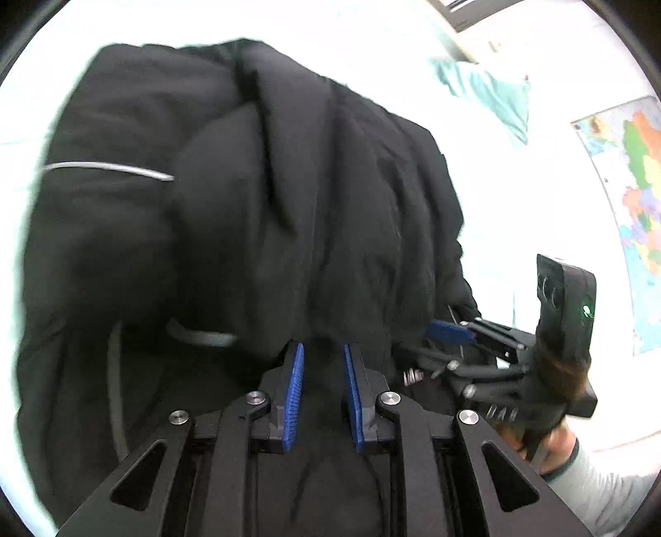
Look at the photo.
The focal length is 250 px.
**Between point (x=445, y=134) and point (x=273, y=412), how far is it?
A. 1.13m B. 0.69m C. 1.86m D. 0.42m**
B

**What depth would a depth sensor at the camera report for point (x=515, y=277)?
A. 0.47m B. 0.23m**
A

**From where this photo was taken, how far away is point (x=386, y=402)?
A. 0.03m B. 0.07m C. 0.02m D. 0.04m**
B

**Tell me the distance from the camera to point (x=499, y=120).
A. 0.57m B. 0.30m**
A

**Please report the distance between the lens and point (x=363, y=78).
A. 0.39m B. 0.70m C. 1.24m**
A

**does the camera sit more than 0.9m from point (x=445, y=134)
A. No B. Yes**
A

